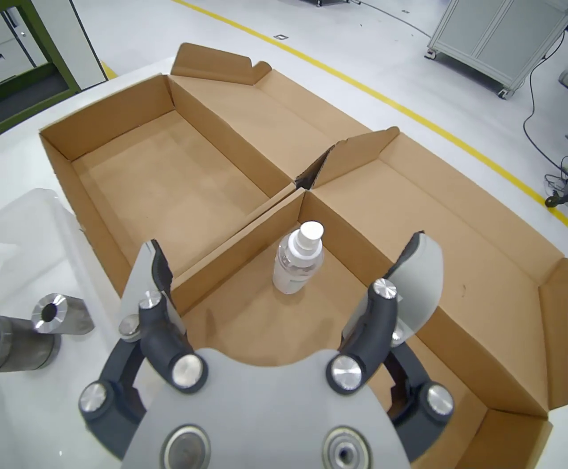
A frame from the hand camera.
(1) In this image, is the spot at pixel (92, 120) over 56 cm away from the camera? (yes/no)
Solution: No.
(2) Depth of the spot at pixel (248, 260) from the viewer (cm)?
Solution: 27.2 cm.
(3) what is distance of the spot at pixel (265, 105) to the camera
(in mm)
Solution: 403 mm.
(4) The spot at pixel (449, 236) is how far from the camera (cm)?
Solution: 27.5 cm.
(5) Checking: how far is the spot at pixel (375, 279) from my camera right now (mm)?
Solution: 243 mm.
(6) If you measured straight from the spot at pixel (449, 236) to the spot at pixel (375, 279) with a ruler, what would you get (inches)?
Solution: 5.3 in.
